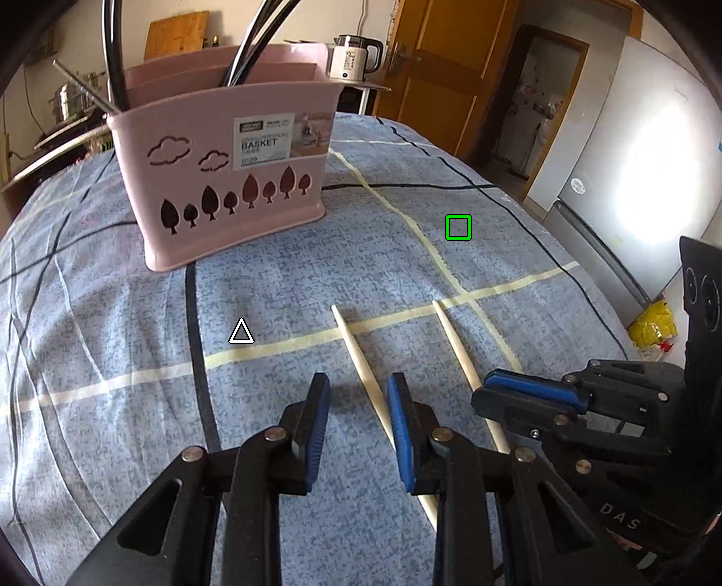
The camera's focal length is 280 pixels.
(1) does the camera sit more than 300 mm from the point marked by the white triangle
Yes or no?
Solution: No.
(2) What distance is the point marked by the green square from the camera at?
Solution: 231 mm.
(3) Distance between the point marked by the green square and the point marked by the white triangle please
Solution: 198 mm.
